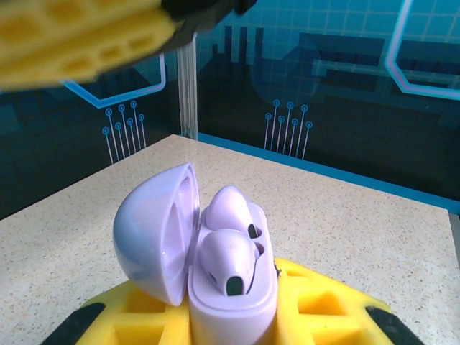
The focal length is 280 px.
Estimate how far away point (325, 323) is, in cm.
5.4
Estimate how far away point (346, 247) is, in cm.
45.7
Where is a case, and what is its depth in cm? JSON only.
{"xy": [231, 302], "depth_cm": 5.5}
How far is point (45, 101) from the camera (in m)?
0.508
